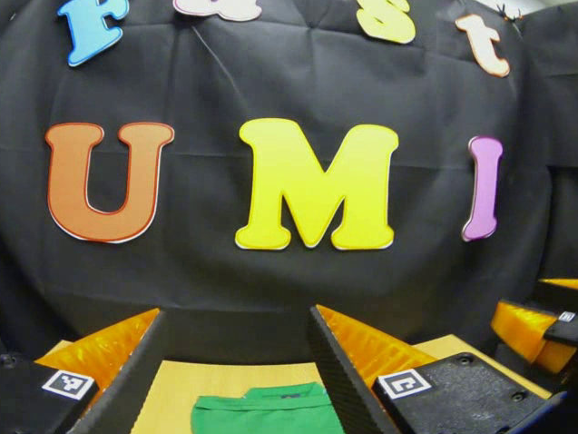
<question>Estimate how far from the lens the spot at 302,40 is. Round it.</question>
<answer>Its depth is about 56 cm.</answer>
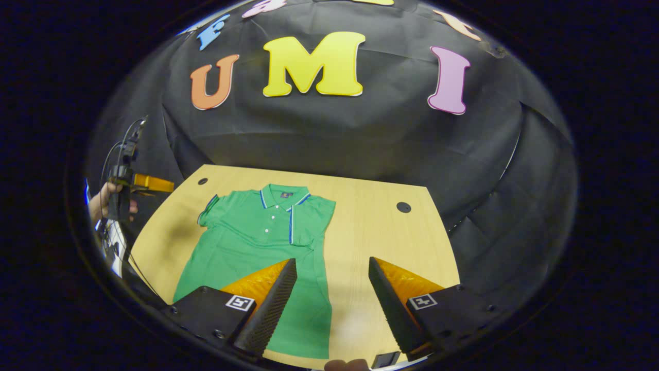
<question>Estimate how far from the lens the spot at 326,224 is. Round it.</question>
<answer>Its depth is about 44 cm.</answer>
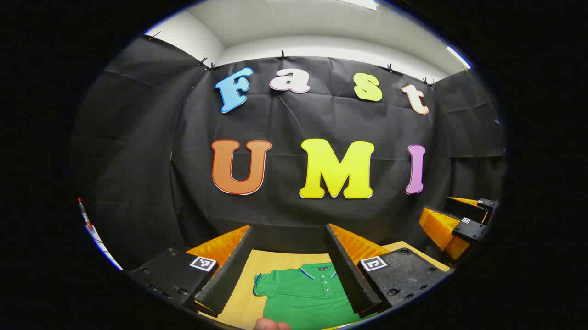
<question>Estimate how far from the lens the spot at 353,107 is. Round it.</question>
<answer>Its depth is about 66 cm.</answer>
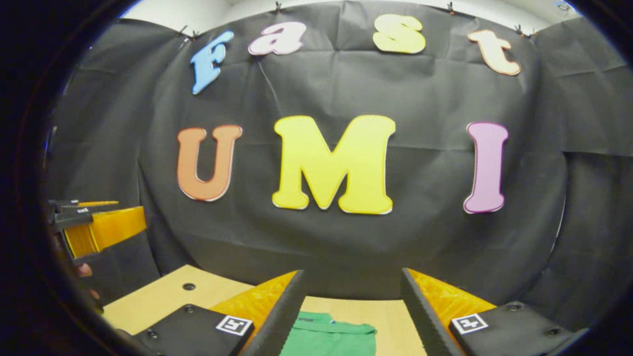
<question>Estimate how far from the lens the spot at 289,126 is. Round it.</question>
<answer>Its depth is about 62 cm.</answer>
